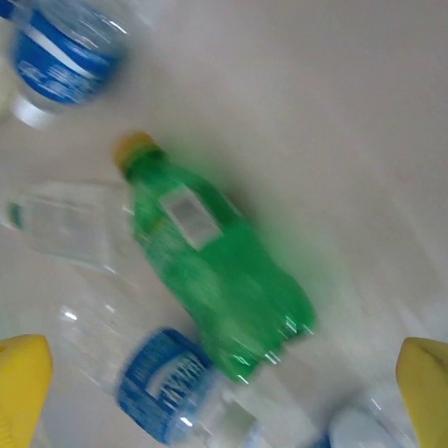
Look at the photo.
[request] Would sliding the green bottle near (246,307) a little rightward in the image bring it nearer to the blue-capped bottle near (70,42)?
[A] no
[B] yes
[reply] [A] no
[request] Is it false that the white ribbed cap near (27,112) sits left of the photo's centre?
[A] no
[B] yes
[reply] [A] no
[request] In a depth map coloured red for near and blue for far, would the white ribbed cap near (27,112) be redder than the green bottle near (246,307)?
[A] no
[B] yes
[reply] [A] no
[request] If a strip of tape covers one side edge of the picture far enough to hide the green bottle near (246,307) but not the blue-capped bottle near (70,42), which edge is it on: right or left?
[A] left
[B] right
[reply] [B] right
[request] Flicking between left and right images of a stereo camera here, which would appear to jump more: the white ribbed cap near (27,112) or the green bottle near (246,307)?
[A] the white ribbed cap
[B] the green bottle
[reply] [B] the green bottle
